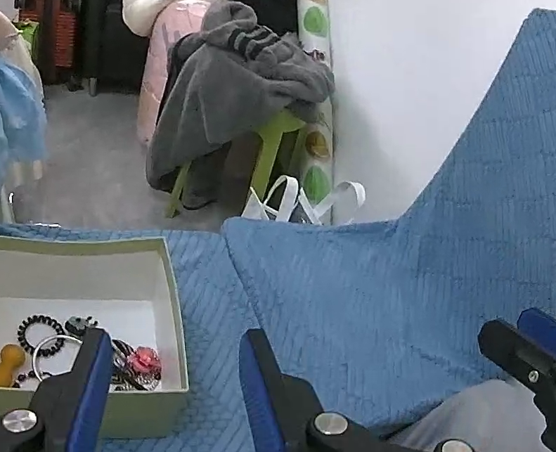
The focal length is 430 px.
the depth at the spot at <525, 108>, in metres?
About 0.578 m.

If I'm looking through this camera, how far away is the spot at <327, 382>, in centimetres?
The camera is 49.6 cm from the spot at <327, 382>.

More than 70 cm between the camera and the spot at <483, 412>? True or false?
false

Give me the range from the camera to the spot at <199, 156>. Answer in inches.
It's roughly 43.3 in from the lens.

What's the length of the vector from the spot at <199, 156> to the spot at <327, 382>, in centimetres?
Just about 75.5 cm.

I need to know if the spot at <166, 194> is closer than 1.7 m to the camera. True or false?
true

